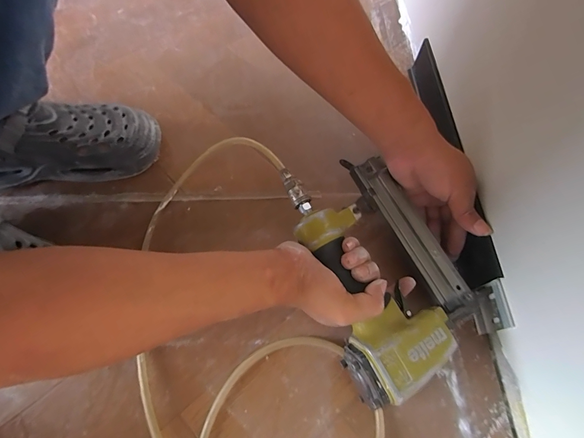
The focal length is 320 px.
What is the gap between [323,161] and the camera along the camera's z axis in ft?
1.638

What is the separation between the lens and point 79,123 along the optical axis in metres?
0.443

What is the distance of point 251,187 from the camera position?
18.09 inches

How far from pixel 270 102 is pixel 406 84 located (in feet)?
0.894

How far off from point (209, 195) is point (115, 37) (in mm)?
430

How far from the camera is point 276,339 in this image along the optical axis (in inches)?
14.53

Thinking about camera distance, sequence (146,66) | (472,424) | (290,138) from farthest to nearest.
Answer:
(146,66) → (290,138) → (472,424)

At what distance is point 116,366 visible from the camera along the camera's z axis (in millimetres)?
359

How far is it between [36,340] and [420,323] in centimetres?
30.8

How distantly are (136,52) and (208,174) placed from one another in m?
0.336

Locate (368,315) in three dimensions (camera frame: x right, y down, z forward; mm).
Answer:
(72, 92, 301)

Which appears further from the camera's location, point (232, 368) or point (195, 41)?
point (195, 41)

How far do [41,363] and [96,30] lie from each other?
69.5 centimetres

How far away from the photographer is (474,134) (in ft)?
1.398

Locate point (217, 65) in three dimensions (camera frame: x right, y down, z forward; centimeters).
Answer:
(-13.6, -28.0, 58.0)

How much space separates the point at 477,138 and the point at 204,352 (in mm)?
438

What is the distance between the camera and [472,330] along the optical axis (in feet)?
1.204

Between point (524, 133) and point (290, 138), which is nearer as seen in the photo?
point (524, 133)

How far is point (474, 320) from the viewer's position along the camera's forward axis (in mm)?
368

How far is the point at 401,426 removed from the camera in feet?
1.078

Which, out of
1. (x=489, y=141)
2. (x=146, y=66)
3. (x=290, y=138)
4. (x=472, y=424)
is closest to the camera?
(x=472, y=424)

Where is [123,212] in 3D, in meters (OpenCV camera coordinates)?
(-0.239, -0.010, 0.454)
